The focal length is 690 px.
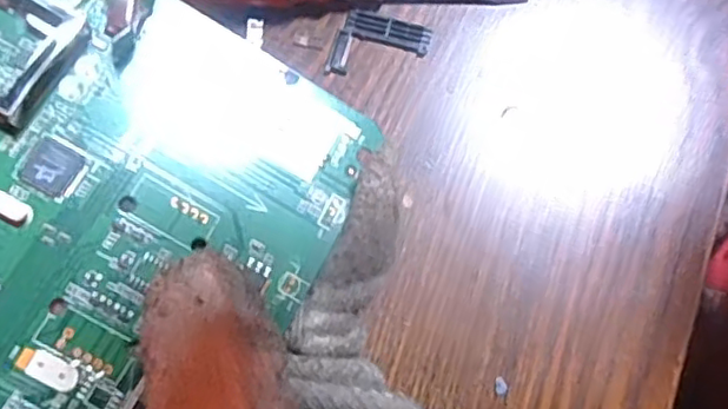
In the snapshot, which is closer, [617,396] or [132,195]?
[132,195]

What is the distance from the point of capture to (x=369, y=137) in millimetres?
179

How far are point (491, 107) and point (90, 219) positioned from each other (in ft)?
0.535

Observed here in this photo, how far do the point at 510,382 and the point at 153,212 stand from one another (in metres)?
0.151

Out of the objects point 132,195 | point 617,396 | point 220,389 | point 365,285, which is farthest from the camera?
point 617,396

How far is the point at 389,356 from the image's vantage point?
0.257 m

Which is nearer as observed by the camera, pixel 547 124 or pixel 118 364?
pixel 118 364

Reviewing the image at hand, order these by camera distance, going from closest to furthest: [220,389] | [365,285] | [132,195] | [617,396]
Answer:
[220,389] → [132,195] → [365,285] → [617,396]

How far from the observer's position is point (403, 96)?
10.62 inches

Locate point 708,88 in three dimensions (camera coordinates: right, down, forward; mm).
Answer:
(137, -46, 265)

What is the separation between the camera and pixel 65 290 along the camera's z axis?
15.5 cm

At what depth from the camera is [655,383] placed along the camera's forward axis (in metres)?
0.252

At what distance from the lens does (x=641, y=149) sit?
26.5cm

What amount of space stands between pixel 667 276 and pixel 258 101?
0.559ft

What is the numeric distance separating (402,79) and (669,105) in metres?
0.107

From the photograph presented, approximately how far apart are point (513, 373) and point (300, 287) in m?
0.119

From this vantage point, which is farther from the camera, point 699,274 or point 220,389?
point 699,274

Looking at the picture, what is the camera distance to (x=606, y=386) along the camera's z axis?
0.253m

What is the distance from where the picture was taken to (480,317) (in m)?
0.259

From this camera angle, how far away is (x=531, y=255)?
257 mm

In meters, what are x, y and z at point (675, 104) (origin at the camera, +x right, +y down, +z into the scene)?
(0.124, -0.040, 0.266)

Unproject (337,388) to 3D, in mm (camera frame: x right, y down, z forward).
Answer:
(-7, 47, 183)

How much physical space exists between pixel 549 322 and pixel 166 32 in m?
0.170
